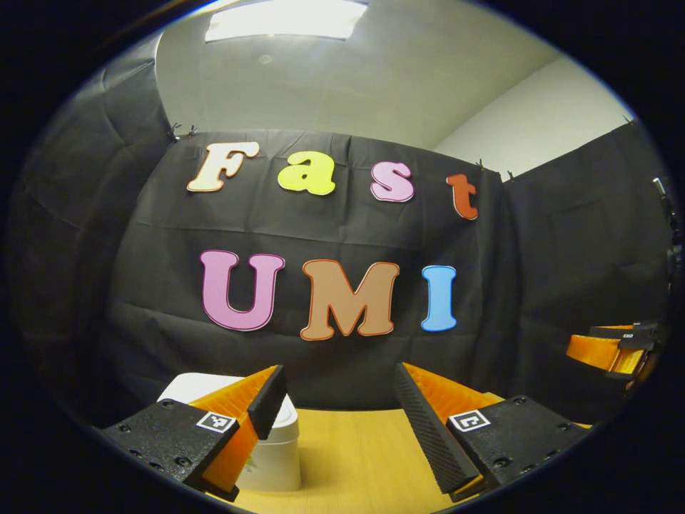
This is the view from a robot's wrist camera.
How far into the scene is the spot at column 336, row 113, counting from the camera? -> 167.1 cm.
which one is more distant the spot at column 477, row 254 or the spot at column 399, row 421 -> The spot at column 477, row 254.
What's the camera depth reading for the spot at column 160, row 304? -> 58.5 cm.
The spot at column 477, row 254 to the spot at column 336, row 113, how far? -> 182.8 cm.
Say the depth of the spot at column 280, row 270. -> 68.5 cm.
What is the depth value of the spot at column 505, row 364? -> 59.3 cm.
How far from the camera would you say the spot at column 449, row 198 is? -> 81.9 cm.
